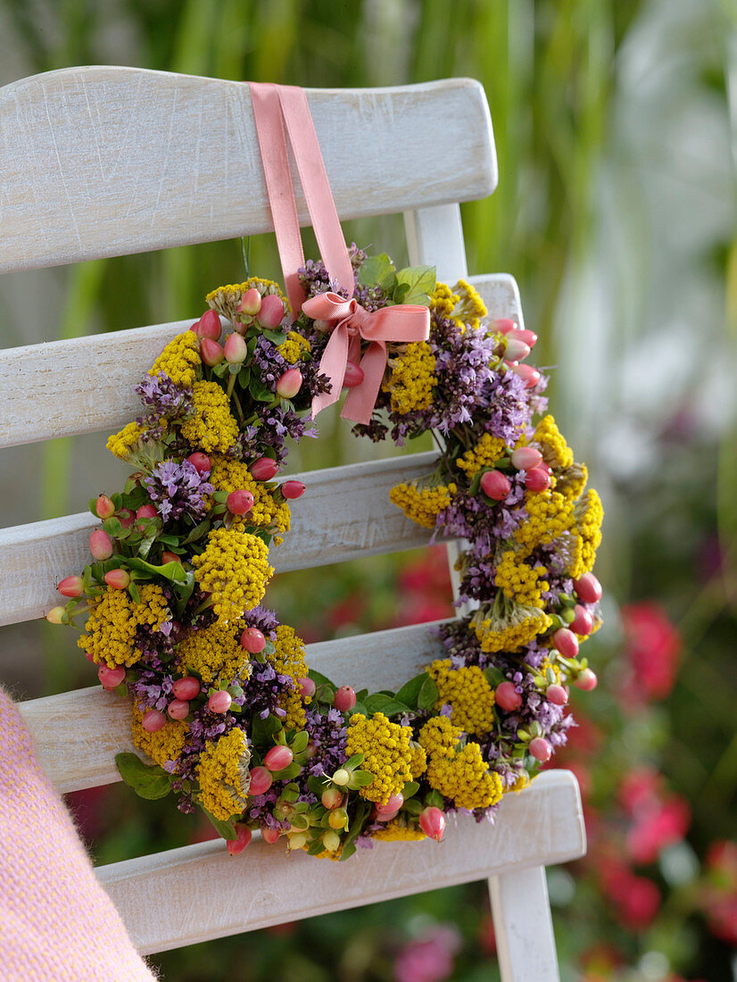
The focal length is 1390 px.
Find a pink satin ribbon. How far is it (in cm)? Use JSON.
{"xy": [332, 253], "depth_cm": 56.4}
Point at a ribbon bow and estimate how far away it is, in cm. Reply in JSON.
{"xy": [351, 346], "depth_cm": 56.6}
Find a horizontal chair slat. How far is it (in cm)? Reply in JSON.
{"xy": [325, 885], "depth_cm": 60.1}
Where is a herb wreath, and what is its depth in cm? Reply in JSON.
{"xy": [219, 575], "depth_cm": 52.7}
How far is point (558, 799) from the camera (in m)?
0.629
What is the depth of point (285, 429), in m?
0.548
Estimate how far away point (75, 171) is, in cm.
55.0
